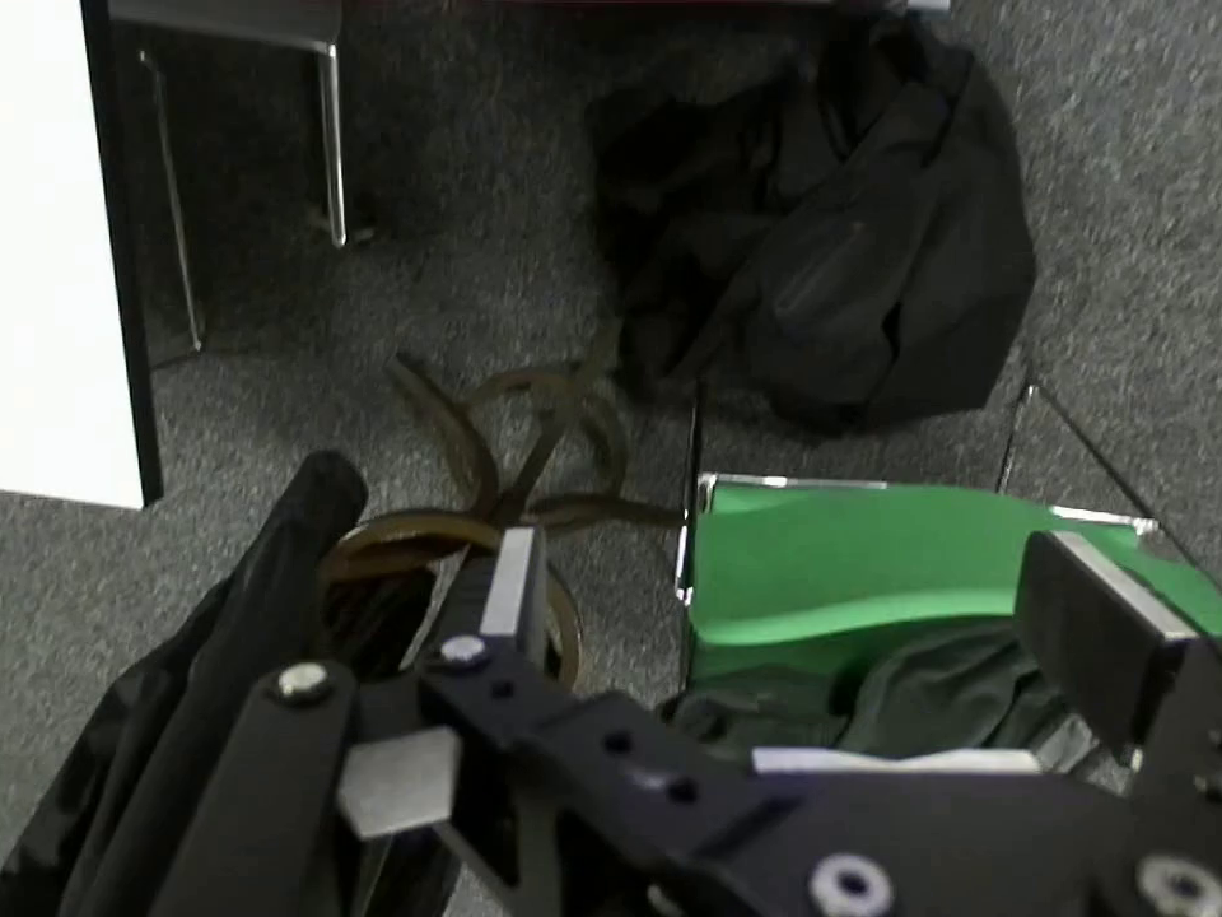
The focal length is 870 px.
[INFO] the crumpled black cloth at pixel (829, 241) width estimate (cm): 54
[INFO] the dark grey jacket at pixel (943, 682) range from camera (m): 1.00
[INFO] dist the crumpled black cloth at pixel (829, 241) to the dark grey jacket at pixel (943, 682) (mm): 537
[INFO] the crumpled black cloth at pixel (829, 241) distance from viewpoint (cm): 106
